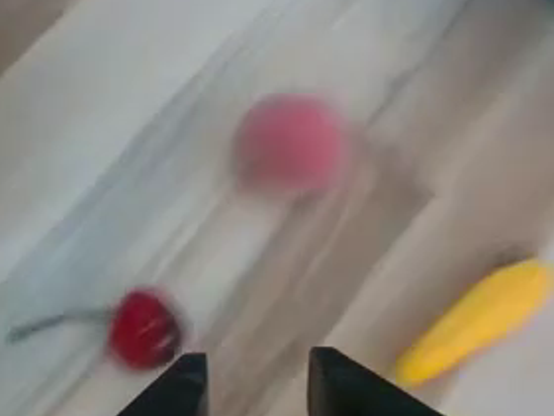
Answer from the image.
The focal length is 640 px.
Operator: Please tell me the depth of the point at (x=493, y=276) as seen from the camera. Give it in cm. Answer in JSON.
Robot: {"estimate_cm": 22.7}
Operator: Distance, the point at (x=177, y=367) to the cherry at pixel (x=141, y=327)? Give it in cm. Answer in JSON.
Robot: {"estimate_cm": 9.8}
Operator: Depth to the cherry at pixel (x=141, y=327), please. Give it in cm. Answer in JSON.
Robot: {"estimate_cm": 18.9}
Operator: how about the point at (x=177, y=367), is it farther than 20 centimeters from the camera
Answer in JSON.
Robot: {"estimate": false}
